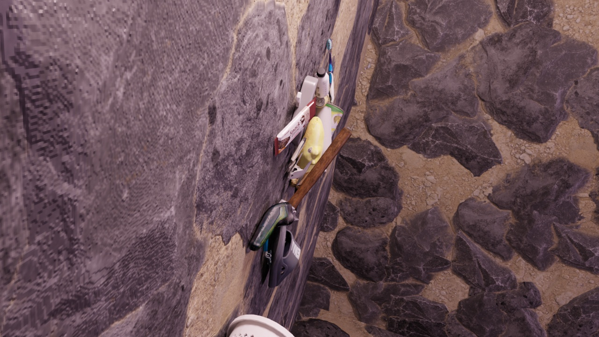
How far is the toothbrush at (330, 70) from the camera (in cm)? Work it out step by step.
Edges: (328, 38), (332, 103)
True size parallel to the image plane ≈ 18.6 cm
Size in the image = sqrt((332 - 328)^2 + (103 - 38)^2) = 65 px
Focal length ≈ 430 px
Depth = focal length * true size / size in the image = 430 * 18.6 / 65 = 123.0 cm
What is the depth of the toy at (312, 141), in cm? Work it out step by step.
Edges: (319, 118), (306, 172)
True size parallel to the image plane ≈ 15.8 cm
Size in the image = sqrt((319 - 306)^2 + (172 - 118)^2) = 56 px
Depth = focal length * true size / size in the image = 430 * 15.8 / 56 = 121.3 cm
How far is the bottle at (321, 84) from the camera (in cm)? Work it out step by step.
Edges: (323, 67), (322, 97)
True size parallel to the image plane ≈ 8.2 cm
Size in the image = sqrt((323 - 322)^2 + (97 - 67)^2) = 30 px
Depth = focal length * true size / size in the image = 430 * 8.2 / 30 = 117.5 cm
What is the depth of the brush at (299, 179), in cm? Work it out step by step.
Edges: (302, 169), (293, 186)
True size parallel to the image plane ≈ 5.9 cm
Size in the image = sqrt((302 - 293)^2 + (186 - 169)^2) = 19 px
Depth = focal length * true size / size in the image = 430 * 5.9 / 19 = 133.5 cm
